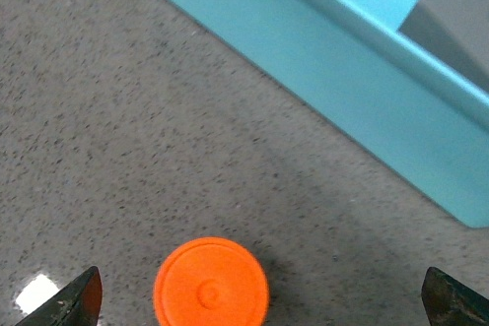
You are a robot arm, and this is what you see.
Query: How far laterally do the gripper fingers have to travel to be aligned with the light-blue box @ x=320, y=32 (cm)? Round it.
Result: right 4 centimeters
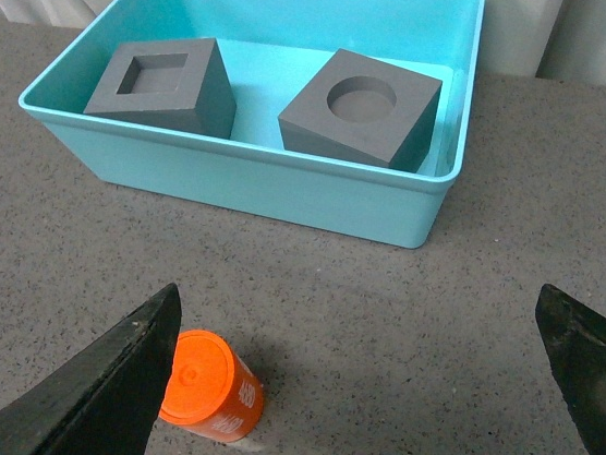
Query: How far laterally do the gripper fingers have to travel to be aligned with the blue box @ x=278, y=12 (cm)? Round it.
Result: left 5 centimeters
